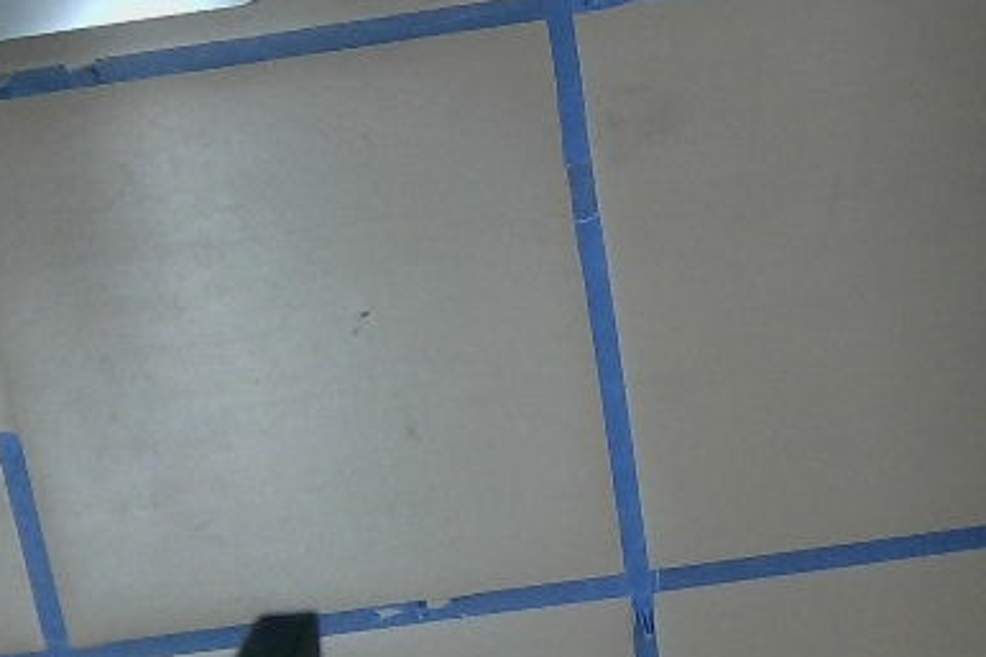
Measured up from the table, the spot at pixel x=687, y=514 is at 0 mm.
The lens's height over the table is 459 mm.
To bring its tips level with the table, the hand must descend 312 mm.
